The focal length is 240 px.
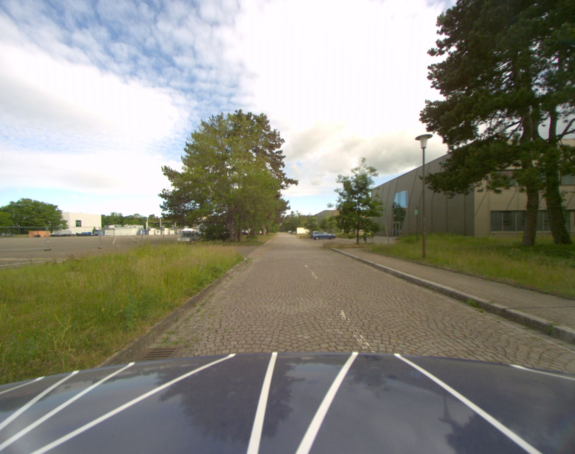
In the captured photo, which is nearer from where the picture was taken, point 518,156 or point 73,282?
point 73,282

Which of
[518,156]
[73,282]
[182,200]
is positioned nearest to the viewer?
[73,282]

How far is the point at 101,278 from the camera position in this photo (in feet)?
17.4

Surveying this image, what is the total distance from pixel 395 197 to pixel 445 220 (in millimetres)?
13101

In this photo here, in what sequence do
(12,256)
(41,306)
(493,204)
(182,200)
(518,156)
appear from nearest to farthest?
(41,306), (518,156), (12,256), (493,204), (182,200)

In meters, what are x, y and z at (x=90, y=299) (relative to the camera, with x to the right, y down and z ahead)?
(-3.90, 1.44, 4.46)

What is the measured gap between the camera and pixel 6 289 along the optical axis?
450 centimetres

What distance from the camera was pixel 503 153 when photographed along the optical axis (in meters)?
10.4

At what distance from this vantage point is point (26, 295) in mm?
4637

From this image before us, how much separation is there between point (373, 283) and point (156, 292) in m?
6.15

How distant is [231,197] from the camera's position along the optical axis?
22835 mm

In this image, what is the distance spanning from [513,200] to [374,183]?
15.3 metres

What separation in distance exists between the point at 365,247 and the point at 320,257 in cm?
635

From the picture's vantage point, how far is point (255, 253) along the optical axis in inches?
700

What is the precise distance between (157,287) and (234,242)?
2103 centimetres

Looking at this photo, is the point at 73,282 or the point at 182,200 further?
the point at 182,200

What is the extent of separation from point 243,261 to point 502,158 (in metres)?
12.5

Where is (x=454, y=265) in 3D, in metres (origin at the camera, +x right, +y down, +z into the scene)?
(6.18, 1.46, 9.18)

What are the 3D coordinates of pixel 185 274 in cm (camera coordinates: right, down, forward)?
(-282, 130, 634)

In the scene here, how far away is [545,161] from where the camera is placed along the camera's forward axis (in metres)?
9.32

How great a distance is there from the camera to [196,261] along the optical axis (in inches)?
289

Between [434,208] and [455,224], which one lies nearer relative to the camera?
[455,224]

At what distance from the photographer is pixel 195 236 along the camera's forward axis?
27.9 meters
